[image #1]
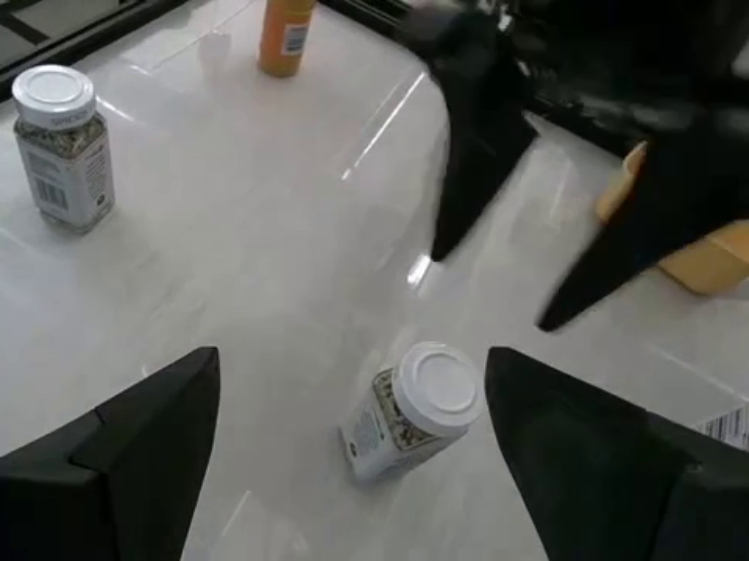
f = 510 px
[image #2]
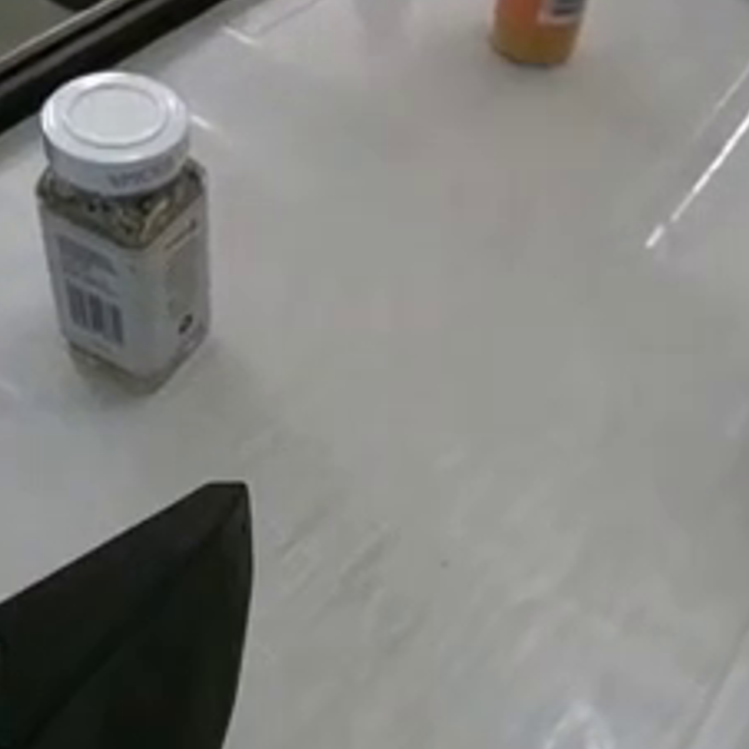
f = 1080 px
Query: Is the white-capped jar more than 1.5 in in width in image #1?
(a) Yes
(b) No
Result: (a) Yes
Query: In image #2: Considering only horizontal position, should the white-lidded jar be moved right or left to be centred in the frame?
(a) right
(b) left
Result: (a) right
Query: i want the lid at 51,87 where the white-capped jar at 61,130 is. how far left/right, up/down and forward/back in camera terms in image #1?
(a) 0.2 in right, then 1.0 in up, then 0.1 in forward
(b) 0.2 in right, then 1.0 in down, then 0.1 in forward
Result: (b) 0.2 in right, then 1.0 in down, then 0.1 in forward
